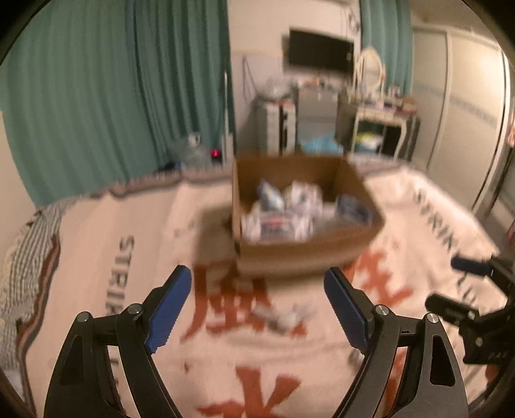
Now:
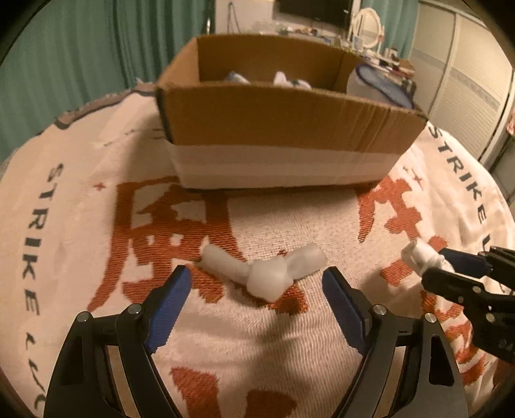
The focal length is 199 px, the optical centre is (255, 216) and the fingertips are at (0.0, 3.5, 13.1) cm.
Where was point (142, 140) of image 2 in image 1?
[204, 233]
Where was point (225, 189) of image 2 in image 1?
[264, 274]
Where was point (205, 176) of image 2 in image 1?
[254, 271]
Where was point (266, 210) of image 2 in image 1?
[287, 285]
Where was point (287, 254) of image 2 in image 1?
[298, 308]
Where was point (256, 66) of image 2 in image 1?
[278, 177]
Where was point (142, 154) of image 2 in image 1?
[205, 243]
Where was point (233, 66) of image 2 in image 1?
[262, 176]
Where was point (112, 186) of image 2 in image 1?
[188, 265]
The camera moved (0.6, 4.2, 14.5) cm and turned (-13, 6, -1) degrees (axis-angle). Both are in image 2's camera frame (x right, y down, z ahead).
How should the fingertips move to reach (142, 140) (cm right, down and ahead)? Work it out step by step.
Match in image 1: (204, 233)
Lens distortion: too large to triangulate
Depth ≈ 20.8 cm
Right of the camera ≈ -14.2 cm
Down from the camera ≈ -9.5 cm
From the fingertips = (right, down, depth) − fingertips = (-14.2, -9.5, 20.8) − (0.0, 3.5, 13.1) = (-14.2, -13.0, 7.7) cm
Between the fingers? no
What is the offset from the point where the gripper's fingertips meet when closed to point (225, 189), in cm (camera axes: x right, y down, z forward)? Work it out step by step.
Match in image 1: (264, 274)
Lens distortion: too large to triangulate
Depth ≈ 16.4 cm
Right of the camera = (x − centre x) × depth / focal length = (225 − 255) × 16.4 / 199 = -2.5 cm
Down from the camera = (y − centre y) × depth / focal length = (189 − 216) × 16.4 / 199 = -2.2 cm
From the fingertips = (right, down, depth) − fingertips = (-2.5, -2.2, 16.4) − (0.0, 3.5, 13.1) = (-2.5, -5.7, 3.3) cm
Between the fingers? no
